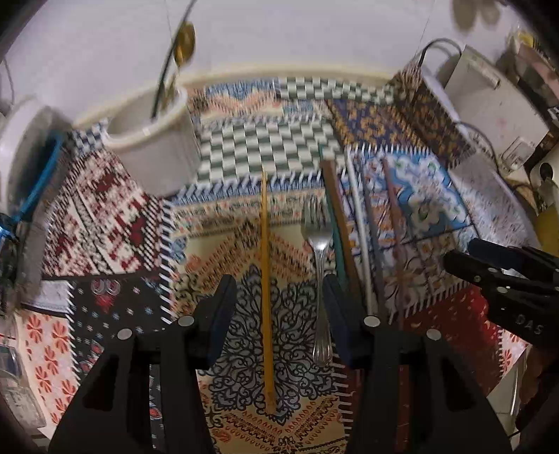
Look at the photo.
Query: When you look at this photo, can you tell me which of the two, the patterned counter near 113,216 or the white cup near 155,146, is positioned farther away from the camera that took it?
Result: The patterned counter.
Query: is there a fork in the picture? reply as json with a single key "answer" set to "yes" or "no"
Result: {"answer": "yes"}
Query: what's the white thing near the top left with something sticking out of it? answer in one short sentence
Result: it's a white cup-like container.
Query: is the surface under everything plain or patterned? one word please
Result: patterned
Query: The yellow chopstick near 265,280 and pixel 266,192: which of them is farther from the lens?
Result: Pixel 266,192.
